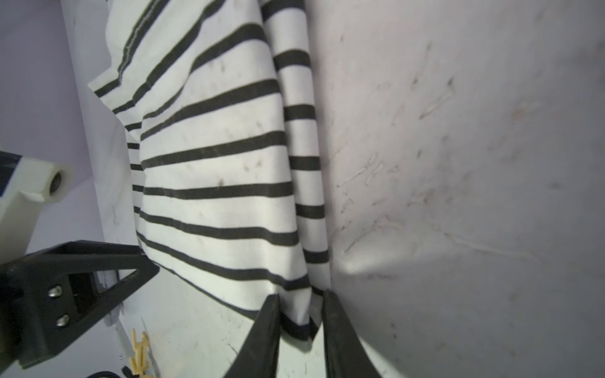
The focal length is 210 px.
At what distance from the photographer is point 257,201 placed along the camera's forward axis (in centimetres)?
9.0

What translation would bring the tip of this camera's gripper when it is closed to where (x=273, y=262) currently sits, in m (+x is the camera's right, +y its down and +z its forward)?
(-0.010, -0.019, -0.005)

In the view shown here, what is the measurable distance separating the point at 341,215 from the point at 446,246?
0.036 m

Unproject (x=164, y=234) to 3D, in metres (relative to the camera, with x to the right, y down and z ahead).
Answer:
(-0.091, 0.033, 0.143)

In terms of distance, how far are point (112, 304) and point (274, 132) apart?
0.212 metres

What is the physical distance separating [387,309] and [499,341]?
0.102 feet

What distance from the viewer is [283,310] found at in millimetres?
88

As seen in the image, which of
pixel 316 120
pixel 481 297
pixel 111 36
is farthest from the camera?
pixel 111 36

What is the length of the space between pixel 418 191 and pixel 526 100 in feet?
0.104

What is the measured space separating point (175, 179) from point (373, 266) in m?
0.110

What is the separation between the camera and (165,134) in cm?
12.0

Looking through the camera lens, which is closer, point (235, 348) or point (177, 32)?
point (177, 32)

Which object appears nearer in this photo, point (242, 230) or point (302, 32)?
point (302, 32)

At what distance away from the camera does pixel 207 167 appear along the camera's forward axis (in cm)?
10.1

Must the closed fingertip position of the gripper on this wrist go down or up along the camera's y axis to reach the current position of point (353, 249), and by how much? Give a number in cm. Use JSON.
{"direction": "up", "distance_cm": 2.5}

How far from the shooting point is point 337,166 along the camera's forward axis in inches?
3.32

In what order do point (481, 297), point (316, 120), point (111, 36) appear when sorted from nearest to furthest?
point (481, 297)
point (316, 120)
point (111, 36)

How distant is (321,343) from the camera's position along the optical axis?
104mm

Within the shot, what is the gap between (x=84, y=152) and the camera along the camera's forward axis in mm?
498

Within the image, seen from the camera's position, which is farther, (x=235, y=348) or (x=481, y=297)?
(x=235, y=348)

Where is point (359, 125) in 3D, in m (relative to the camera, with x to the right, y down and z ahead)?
(0.021, -0.019, 0.076)

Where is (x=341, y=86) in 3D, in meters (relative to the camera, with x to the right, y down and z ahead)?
(0.015, -0.033, 0.077)

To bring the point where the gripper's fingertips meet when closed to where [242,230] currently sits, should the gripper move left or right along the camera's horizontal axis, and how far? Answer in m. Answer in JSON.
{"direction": "left", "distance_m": 0.025}

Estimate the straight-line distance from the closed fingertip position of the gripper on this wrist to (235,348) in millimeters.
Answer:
107

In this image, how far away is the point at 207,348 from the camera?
196 millimetres

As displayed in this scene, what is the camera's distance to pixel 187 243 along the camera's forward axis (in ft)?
0.401

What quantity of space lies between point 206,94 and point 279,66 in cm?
3.5
